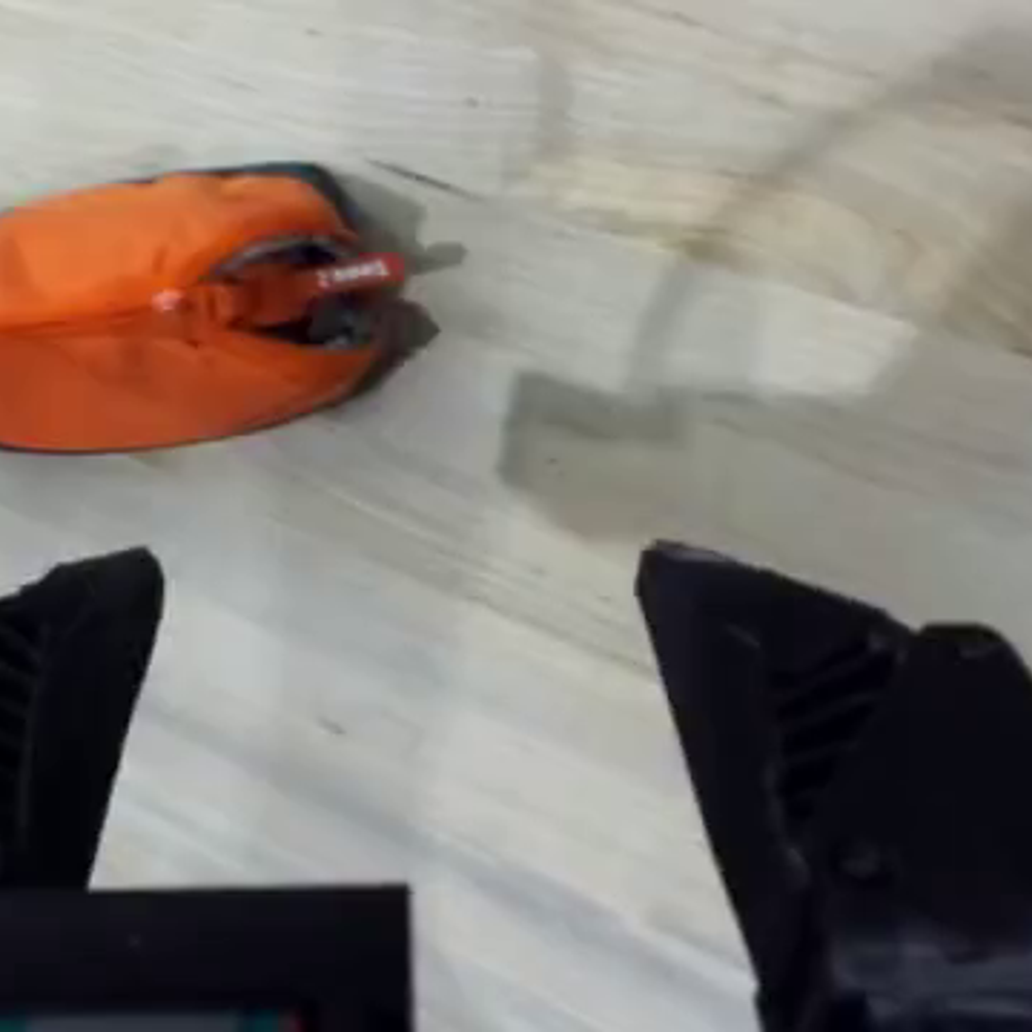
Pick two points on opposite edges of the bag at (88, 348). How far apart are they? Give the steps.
Actual span ≈ 8.6 cm
Edges: (63, 194), (106, 451)
Span in pixels = √((106 - 63)² + (451 - 194)²) = 261 px
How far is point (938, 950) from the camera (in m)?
0.098
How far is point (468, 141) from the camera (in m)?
0.333
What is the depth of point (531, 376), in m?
0.344
